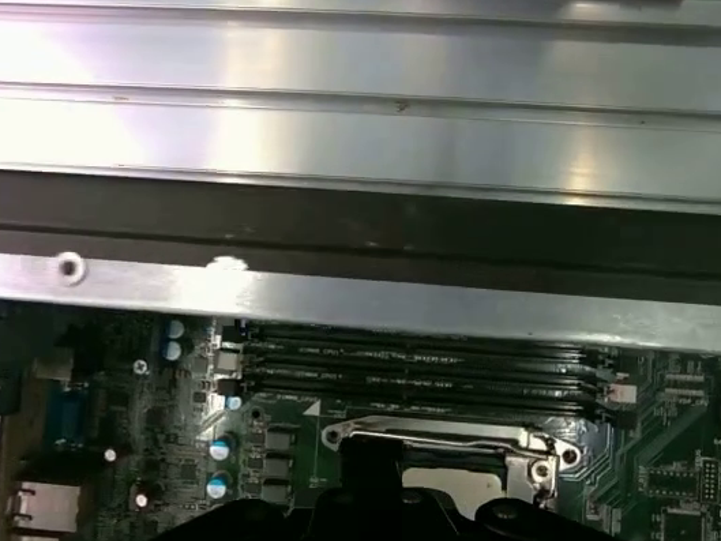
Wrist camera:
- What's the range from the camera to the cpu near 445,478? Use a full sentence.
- The distance from the camera to the cpu near 445,478 is 21.5 centimeters.
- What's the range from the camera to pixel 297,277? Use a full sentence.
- The distance from the camera to pixel 297,277 is 7.5 centimeters.
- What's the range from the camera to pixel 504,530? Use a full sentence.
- The distance from the camera to pixel 504,530 is 10.7 centimeters.
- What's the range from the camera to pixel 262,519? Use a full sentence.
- The distance from the camera to pixel 262,519 is 10.3 centimeters.
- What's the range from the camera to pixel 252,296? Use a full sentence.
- The distance from the camera to pixel 252,296 is 7.5 centimeters.
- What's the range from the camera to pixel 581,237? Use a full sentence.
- The distance from the camera to pixel 581,237 is 7.4 centimeters.
